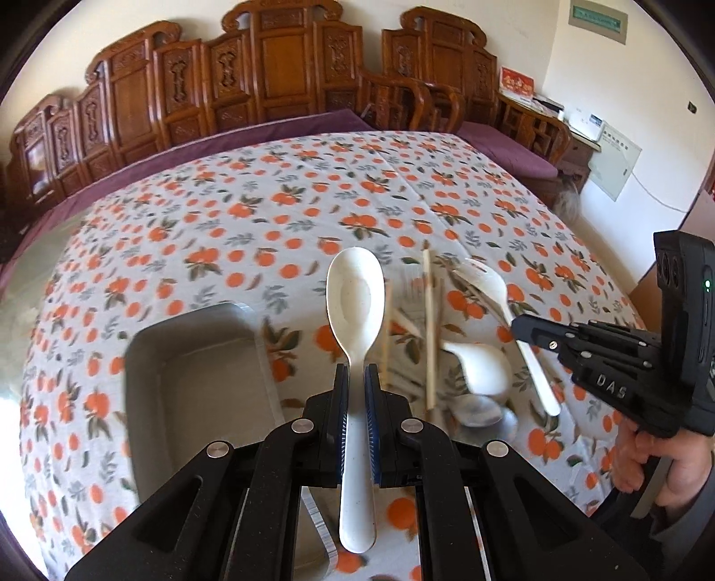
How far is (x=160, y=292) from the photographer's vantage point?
26.5 cm

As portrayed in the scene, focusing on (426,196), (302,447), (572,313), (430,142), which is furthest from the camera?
(430,142)

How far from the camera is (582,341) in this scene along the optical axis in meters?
0.13

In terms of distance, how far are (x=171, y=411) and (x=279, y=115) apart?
120.4 centimetres

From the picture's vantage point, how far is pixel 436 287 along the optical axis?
29.1 centimetres

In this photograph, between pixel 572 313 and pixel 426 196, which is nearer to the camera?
pixel 572 313

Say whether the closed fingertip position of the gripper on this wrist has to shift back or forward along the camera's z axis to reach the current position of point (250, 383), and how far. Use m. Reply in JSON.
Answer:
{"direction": "forward", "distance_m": 0.082}

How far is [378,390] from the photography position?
0.325ft

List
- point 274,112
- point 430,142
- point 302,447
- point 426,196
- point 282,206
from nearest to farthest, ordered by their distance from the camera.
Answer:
point 302,447 → point 282,206 → point 426,196 → point 430,142 → point 274,112

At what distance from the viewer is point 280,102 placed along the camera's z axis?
0.92 meters

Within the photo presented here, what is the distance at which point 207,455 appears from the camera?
6.2 cm

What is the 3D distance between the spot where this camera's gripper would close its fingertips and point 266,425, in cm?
11.3

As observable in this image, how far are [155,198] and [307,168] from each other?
0.30 metres

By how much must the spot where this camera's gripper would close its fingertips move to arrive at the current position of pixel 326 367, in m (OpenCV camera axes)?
(-0.026, 0.020, 0.100)

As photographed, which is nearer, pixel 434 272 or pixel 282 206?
pixel 434 272

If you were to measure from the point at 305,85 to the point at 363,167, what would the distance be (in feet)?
2.83

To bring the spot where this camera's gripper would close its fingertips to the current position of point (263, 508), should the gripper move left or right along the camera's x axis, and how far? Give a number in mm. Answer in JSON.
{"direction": "left", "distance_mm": 21}

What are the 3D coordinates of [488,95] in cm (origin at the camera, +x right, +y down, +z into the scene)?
(73.9, -117.4, 108.5)

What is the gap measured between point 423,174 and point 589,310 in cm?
36.1

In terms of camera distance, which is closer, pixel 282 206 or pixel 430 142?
pixel 282 206

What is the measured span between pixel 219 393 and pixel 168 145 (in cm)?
123.3

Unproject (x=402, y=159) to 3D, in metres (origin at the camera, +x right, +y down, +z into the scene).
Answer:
(0.090, -0.287, 0.487)

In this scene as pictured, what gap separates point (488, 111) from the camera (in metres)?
1.14

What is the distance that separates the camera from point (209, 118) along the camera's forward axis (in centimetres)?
85.0

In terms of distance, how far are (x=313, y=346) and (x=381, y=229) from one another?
0.18 metres

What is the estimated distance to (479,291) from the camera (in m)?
0.29

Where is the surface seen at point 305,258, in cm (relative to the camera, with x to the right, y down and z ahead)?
(-5.8, -5.2, 30.5)
